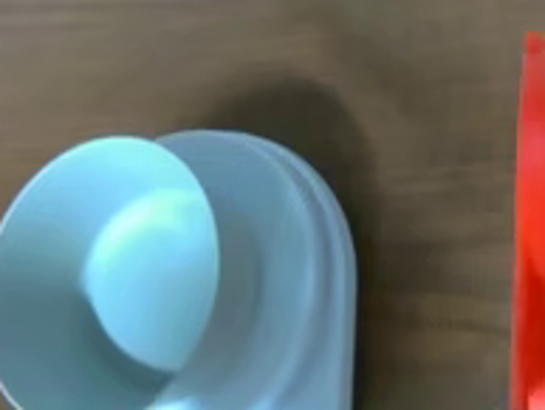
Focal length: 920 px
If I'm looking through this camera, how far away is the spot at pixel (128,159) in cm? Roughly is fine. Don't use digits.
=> forty-one centimetres
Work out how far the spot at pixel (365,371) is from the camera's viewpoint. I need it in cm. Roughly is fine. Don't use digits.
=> forty-two centimetres
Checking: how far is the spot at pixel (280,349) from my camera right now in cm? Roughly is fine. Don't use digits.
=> forty centimetres
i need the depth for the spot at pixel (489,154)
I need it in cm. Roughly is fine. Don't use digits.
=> forty-one centimetres
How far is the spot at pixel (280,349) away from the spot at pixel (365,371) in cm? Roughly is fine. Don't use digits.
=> four centimetres
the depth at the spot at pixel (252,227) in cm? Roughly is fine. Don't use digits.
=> forty-one centimetres
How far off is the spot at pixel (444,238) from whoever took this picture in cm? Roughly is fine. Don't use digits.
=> forty-one centimetres
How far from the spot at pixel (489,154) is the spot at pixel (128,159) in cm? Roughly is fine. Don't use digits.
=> fifteen centimetres
